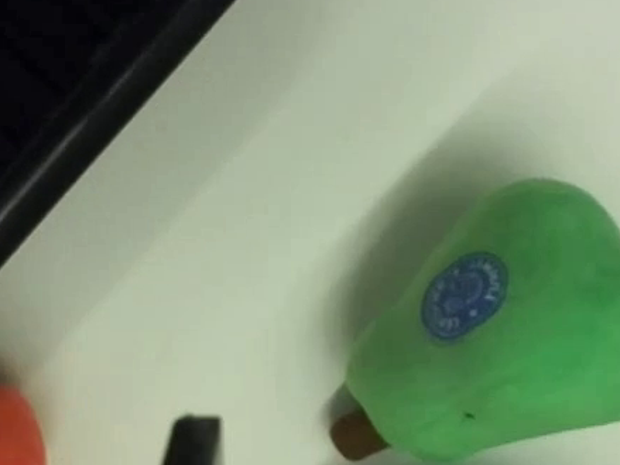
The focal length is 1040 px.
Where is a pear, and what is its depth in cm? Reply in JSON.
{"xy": [533, 341], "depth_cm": 23.5}
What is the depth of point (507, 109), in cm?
27.8
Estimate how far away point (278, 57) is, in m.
0.271
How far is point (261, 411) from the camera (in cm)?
30.0
